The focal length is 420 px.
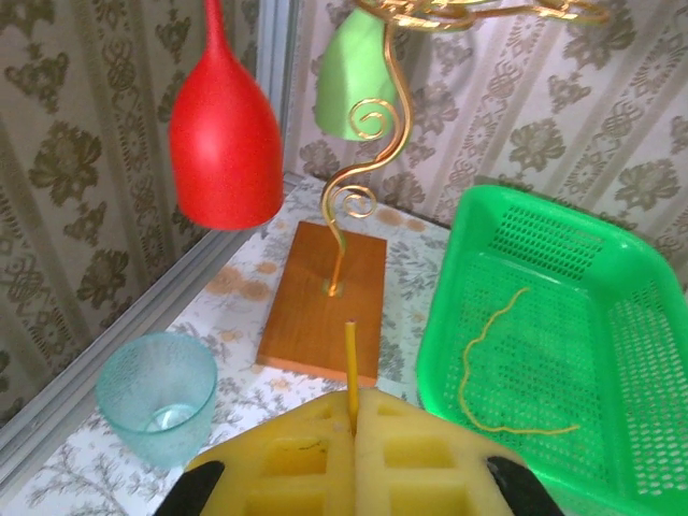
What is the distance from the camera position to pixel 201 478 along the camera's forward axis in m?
0.060

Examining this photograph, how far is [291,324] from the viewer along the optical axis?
1.423ft

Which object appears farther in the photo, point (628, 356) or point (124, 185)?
point (628, 356)

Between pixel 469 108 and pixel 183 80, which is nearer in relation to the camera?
pixel 183 80

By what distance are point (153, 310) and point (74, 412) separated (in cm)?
12.2

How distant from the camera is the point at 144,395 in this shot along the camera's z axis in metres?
0.331

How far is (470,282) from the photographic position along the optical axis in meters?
0.552

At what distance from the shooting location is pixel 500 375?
0.456 metres

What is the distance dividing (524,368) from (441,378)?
10.7 centimetres

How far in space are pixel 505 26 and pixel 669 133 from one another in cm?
22.3

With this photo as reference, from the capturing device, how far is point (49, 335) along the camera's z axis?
15.35 inches

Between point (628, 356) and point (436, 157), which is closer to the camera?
point (628, 356)

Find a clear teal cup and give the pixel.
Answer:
[156, 392]

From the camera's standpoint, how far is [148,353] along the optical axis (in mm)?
312

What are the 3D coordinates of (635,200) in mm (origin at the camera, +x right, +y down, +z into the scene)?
(367, -74, 528)

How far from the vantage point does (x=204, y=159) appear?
271 millimetres

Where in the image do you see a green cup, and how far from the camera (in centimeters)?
(349, 75), 37.6 centimeters

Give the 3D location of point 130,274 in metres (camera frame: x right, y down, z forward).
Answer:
(-0.244, 0.018, 0.469)

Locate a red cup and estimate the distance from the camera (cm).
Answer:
[224,140], 26.6 cm

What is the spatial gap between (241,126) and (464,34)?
347 millimetres
